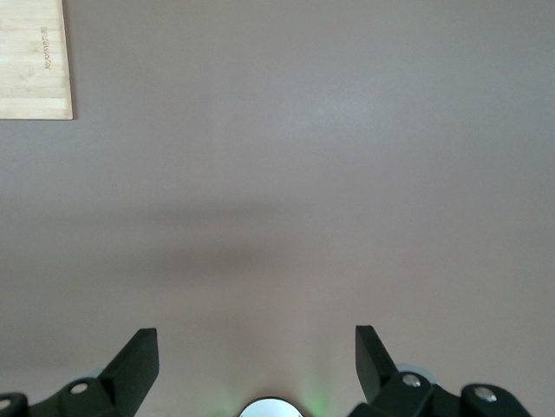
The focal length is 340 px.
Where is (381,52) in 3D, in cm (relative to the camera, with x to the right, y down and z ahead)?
(17.9, -27.7, 58.9)

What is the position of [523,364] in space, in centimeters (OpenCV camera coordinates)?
(50.2, 31.8, 68.5)

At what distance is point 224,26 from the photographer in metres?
0.59

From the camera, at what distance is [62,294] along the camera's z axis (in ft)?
2.23

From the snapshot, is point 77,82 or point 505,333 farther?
point 505,333

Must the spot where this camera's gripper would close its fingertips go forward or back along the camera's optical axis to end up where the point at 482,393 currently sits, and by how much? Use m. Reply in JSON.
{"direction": "back", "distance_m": 0.069}

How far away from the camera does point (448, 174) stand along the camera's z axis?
623 mm

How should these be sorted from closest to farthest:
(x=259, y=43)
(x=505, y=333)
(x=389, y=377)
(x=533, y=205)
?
(x=389, y=377) < (x=259, y=43) < (x=533, y=205) < (x=505, y=333)

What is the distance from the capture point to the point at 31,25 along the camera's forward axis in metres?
0.58

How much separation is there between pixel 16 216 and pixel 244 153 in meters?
0.47

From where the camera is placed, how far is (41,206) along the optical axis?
64.8 centimetres

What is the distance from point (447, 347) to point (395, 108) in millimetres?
490

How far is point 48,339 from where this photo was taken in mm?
697

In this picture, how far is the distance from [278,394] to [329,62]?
2.203 feet

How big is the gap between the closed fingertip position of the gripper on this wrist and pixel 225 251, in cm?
50.3

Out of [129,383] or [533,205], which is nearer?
[129,383]

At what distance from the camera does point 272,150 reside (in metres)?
0.62

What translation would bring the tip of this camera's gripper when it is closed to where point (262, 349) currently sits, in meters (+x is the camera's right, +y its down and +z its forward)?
(-0.025, 0.229, 0.529)

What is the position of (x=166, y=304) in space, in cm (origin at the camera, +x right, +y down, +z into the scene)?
(-23.1, 19.2, 67.9)

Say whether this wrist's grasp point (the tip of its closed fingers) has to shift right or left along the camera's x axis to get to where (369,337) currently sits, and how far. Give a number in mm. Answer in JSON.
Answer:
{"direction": "right", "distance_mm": 47}

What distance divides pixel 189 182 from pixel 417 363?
0.59m

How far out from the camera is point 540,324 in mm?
670

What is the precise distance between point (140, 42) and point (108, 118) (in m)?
0.15

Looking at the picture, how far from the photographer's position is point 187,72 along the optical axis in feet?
1.97

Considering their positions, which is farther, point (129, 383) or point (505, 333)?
point (505, 333)

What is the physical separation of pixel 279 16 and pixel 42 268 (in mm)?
666

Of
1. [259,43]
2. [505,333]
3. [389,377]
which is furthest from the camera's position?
[505,333]
